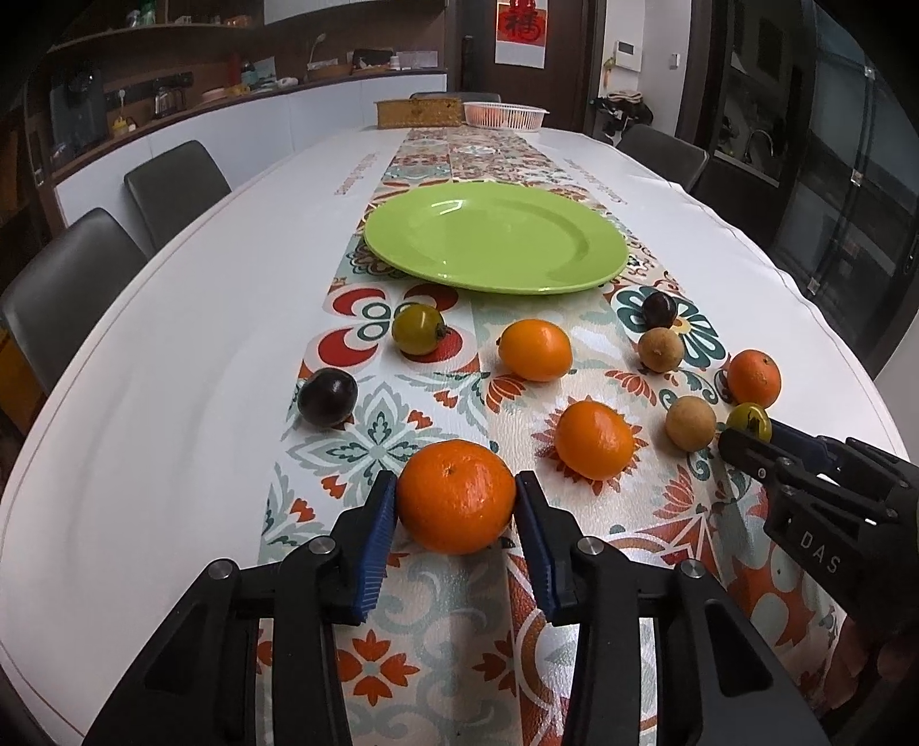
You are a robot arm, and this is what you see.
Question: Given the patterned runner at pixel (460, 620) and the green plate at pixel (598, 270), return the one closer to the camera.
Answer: The patterned runner.

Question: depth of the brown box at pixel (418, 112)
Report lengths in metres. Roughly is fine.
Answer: ~0.82 m.

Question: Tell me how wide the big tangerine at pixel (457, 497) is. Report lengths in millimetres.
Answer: ~37 mm.

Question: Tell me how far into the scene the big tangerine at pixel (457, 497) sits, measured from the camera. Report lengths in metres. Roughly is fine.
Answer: ~0.10 m.

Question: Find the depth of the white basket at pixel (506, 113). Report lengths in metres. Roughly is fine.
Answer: ~0.81 m.

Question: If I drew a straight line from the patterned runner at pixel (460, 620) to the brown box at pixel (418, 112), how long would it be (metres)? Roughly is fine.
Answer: ~1.17 m.

